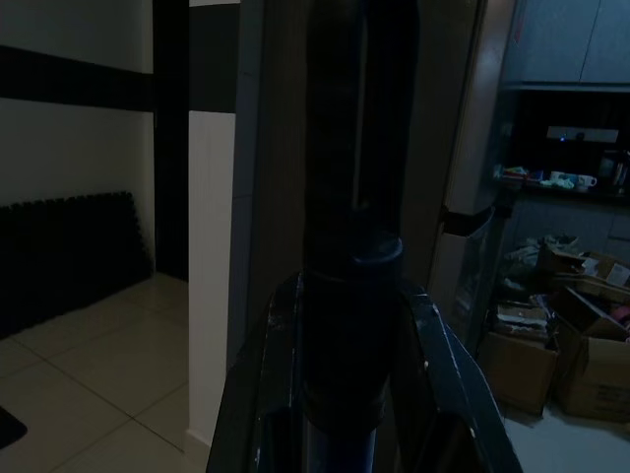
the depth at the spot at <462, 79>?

0.699m

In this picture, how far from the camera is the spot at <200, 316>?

1.027m

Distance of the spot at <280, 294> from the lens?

0.089m

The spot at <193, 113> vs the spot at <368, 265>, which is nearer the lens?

the spot at <368, 265>

